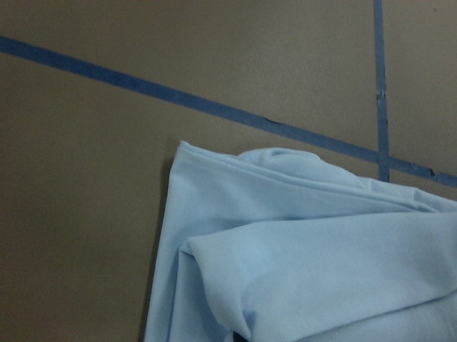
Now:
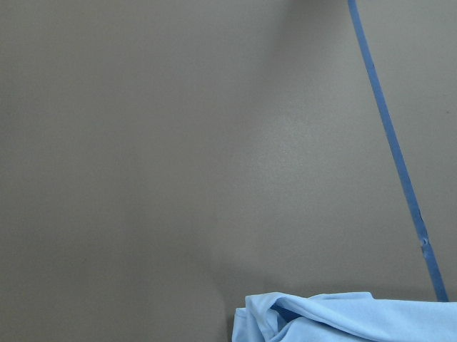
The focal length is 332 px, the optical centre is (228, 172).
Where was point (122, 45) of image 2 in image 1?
out of view
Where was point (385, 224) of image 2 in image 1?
[350, 64]
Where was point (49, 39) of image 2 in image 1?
out of view
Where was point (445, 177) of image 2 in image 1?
[416, 55]
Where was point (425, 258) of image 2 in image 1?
[377, 105]
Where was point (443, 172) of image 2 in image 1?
[416, 51]
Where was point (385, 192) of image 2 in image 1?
[358, 41]
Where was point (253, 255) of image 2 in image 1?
[215, 33]
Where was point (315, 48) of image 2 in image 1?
out of view
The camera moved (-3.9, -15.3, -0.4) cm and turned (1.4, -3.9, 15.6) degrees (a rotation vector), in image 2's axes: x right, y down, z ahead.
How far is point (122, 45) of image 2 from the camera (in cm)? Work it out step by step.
In image 1: out of view, so can't triangulate
Estimated depth: about 29.8 cm
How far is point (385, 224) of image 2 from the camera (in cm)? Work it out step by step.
In image 1: (350, 64)
Lens distortion: small
Without the rotation = (350, 64) rotated by (-1.4, 3.9, -15.6) degrees = (341, 38)
Shift in y = 38 - 224 = -186 px
Pixels from centre = 38 - 172 = -134 px
Depth = (focal length * move down - pixels from centre * move ahead) / shift = (332 * (-15.3) - (-134) * (-0.4)) / (-186) = (-5079.6 - 53.6) / (-186) = -5133.2 / (-186) = 27.6 cm
